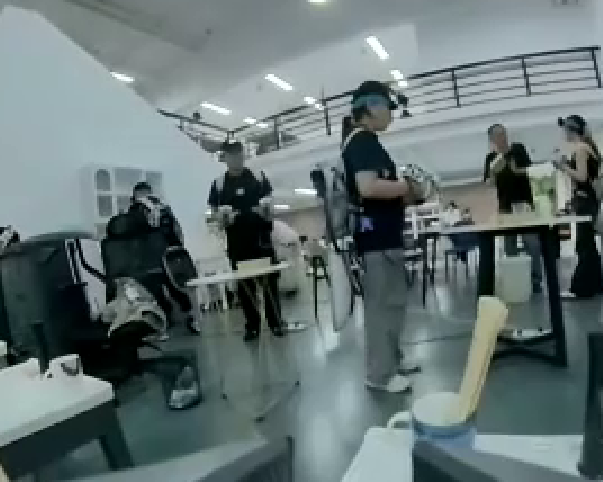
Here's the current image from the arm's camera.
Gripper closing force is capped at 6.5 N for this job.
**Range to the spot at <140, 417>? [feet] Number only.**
5.4

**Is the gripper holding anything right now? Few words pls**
nothing visible in its grip

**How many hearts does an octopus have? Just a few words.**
three hearts

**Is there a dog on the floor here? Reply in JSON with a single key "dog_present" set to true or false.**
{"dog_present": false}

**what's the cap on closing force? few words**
6.5 N

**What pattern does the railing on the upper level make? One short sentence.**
It has dark horizontal bars running between upright posts.

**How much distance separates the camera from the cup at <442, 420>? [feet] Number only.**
1.0

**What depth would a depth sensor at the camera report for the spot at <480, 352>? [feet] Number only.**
1.0

